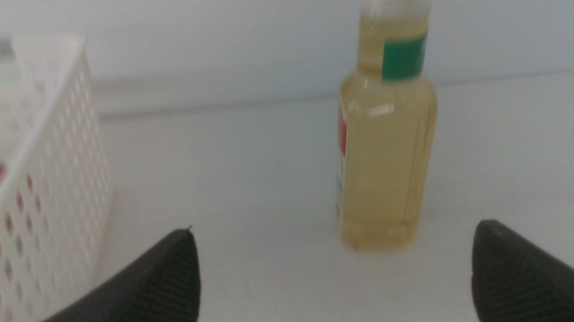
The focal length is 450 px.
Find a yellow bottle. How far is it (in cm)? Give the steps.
Position in the image: (386, 152)
Edges: (338, 111), (436, 114)
Size in the image = sqrt((436 - 338)^2 + (114 - 111)^2) = 98 px
Real size ≈ 6.3 cm
Depth = focal length * real size / size in the image = 450 * 6.3 / 98 = 28.9 cm
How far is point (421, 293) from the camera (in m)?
0.335
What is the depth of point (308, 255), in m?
0.362
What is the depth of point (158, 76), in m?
0.489
